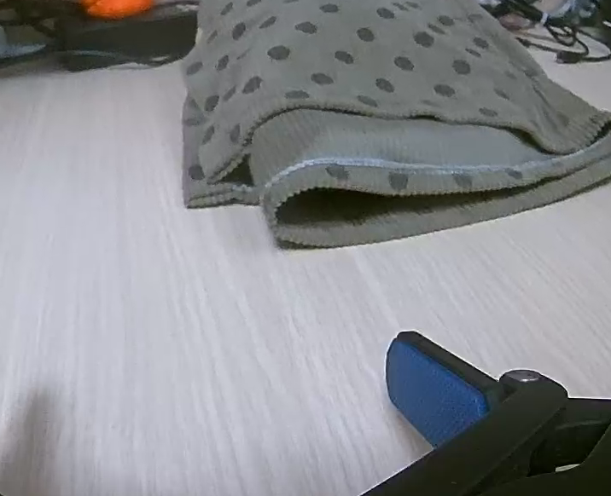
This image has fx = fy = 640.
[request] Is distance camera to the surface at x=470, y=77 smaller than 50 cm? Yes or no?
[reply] yes
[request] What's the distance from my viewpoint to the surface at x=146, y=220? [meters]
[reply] 0.260 m
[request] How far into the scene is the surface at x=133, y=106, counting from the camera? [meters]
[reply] 0.374 m
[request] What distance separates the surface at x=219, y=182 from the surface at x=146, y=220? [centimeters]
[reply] 3.6 cm
